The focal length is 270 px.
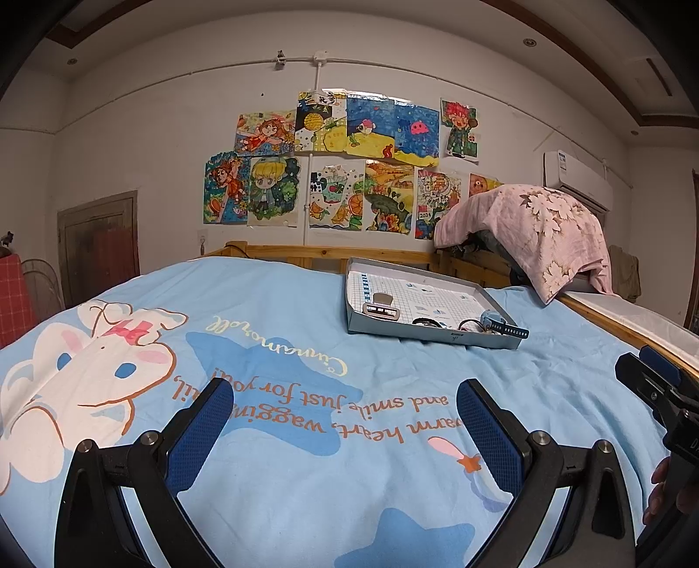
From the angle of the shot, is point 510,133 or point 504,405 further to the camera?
point 510,133

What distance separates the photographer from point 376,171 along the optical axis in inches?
48.39

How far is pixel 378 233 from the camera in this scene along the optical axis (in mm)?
1333

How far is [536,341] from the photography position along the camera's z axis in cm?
43.5

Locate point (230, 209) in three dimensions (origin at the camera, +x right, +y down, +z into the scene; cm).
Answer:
(-58.5, -48.1, 121.6)

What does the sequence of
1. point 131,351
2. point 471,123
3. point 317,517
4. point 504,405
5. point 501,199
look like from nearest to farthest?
point 317,517 < point 131,351 < point 504,405 < point 501,199 < point 471,123

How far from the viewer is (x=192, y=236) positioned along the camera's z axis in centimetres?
123.3

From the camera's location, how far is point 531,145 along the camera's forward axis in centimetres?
121.3

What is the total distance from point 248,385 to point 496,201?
2.989 feet

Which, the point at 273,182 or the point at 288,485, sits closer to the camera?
the point at 288,485

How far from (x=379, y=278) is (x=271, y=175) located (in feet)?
3.004

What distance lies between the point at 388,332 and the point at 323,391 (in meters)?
0.174

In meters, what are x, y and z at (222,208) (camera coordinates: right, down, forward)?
(-0.629, -0.493, 1.208)

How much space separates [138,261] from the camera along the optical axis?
1230 millimetres

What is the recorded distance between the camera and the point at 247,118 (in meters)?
1.070

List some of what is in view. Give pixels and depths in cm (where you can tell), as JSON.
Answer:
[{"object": "brown wooden door", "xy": [99, 245]}, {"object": "light blue cartoon-print sheet", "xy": [271, 306], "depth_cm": 41.3}]

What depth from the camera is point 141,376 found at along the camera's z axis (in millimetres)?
192

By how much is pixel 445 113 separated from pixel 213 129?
1.258m
